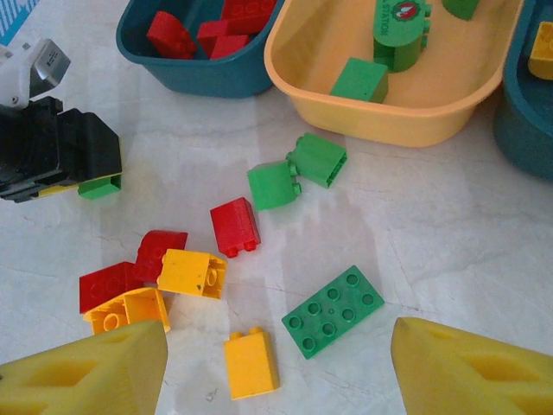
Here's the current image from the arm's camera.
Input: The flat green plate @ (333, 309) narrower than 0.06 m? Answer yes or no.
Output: yes
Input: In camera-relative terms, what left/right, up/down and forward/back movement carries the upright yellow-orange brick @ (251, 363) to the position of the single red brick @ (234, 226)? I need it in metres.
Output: left by 0.015 m, then up by 0.092 m, then forward by 0.039 m
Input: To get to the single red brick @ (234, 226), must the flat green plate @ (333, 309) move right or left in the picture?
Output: left
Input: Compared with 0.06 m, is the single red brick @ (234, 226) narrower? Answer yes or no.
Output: yes
